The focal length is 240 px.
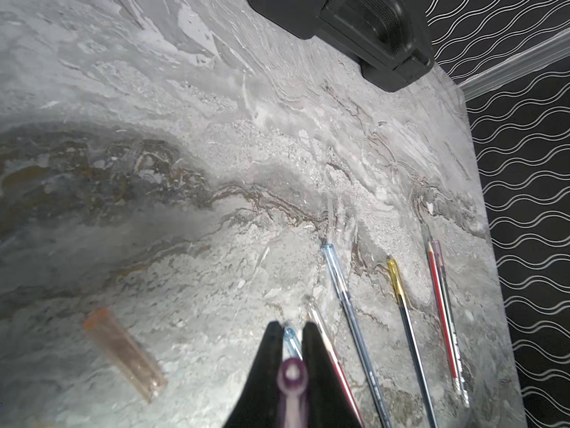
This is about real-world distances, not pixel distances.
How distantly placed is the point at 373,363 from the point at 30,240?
0.25 metres

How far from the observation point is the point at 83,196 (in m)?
0.12

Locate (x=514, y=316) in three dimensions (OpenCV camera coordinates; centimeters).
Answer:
(50.0, 20.7, 51.0)

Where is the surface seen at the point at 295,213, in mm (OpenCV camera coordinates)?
(9, -1, 194)

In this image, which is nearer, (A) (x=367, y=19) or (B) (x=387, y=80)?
(A) (x=367, y=19)

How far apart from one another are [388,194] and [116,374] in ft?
0.91

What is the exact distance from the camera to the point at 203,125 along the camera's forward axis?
158 millimetres

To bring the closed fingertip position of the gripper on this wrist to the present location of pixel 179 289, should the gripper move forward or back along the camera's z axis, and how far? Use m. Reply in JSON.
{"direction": "forward", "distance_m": 0.040}

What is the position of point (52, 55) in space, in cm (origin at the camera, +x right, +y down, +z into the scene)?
(-11.3, -7.3, 11.8)

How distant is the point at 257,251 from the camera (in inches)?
6.65

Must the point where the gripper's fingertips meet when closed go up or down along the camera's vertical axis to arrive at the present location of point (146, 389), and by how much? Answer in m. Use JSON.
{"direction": "down", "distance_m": 0.033}

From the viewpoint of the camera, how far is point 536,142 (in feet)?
1.64

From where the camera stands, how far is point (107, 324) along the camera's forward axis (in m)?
0.12

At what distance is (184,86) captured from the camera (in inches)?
6.08

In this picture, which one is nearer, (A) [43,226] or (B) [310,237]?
(A) [43,226]

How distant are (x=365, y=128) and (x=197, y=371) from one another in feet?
0.87

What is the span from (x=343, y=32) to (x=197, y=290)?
24.2cm

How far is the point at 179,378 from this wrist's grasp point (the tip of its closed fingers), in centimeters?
7.6

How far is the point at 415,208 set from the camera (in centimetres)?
32.3

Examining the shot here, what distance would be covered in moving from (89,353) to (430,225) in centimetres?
38.1

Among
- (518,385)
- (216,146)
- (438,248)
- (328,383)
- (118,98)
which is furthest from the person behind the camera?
(518,385)

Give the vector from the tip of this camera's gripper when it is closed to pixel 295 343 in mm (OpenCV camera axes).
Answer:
(4, 39, 76)

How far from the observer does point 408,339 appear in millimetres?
259

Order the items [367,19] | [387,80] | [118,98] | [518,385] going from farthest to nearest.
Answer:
[518,385] > [387,80] > [367,19] > [118,98]

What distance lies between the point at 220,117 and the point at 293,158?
0.214ft

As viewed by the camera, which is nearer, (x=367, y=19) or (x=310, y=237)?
(x=310, y=237)

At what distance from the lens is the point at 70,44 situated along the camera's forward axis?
0.402ft
